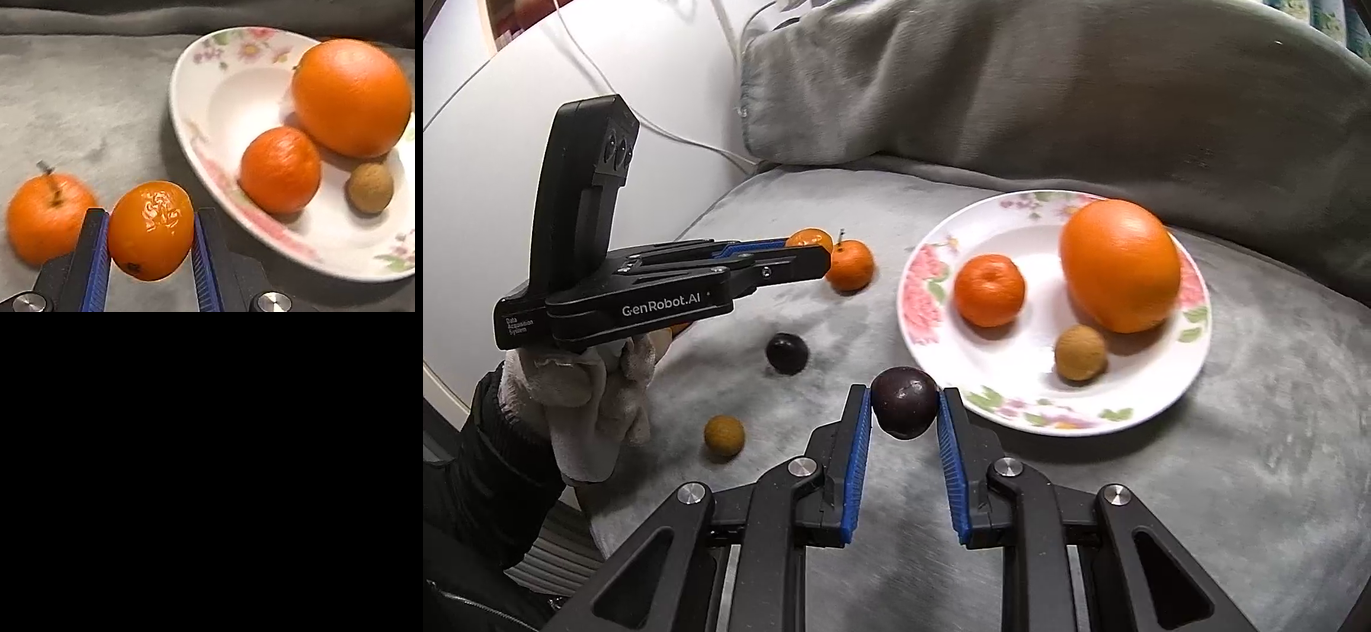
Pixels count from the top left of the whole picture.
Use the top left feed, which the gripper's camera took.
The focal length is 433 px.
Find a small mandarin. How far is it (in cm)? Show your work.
Position in the image: (151, 231)
Edge pixels: (151, 181), (151, 281)
Size in pixels = 281 − 181 = 100 px
Actual size ≈ 2.7 cm
Depth = focal length × actual size ÷ size in pixels = 433 × 2.7 ÷ 100 = 11.7 cm
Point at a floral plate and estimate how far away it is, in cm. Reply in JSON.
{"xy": [309, 255], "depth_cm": 15.9}
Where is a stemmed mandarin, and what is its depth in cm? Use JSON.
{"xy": [48, 217], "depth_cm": 14.8}
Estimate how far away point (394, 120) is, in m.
0.21
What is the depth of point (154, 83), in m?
0.26
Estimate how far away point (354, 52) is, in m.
0.22
